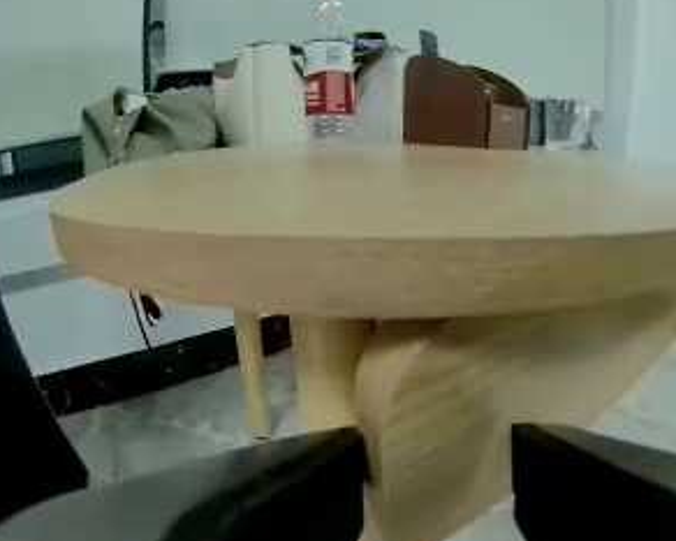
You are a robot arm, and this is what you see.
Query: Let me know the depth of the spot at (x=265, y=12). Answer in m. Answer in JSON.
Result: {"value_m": 0.743}
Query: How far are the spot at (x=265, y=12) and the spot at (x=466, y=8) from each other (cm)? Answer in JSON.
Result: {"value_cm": 62.9}
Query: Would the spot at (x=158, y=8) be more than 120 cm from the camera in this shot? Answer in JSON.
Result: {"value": false}
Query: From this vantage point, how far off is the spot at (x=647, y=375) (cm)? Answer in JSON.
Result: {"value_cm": 54.5}
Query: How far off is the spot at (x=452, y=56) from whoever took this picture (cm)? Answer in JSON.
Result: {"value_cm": 93.0}
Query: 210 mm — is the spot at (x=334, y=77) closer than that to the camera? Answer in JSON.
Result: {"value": false}
